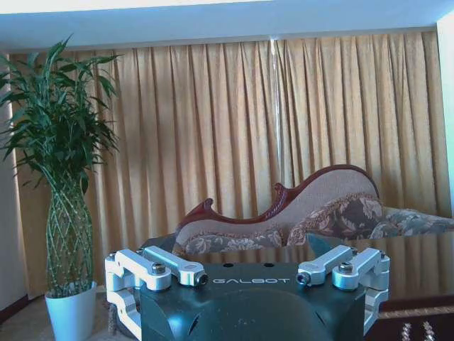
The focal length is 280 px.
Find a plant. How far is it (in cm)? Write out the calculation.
Position in the image: (60, 134)
Opposite edges: (58, 42), (58, 297)
Span in the image = 297 − 42 = 255 px
Real span ≈ 172.6 cm
Distance = focal length × real span ÷ span in the image = 280 × 172.6 ÷ 255 = 189.5 cm
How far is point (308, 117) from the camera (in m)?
2.82
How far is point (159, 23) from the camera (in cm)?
214.7
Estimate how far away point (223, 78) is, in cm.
273.1
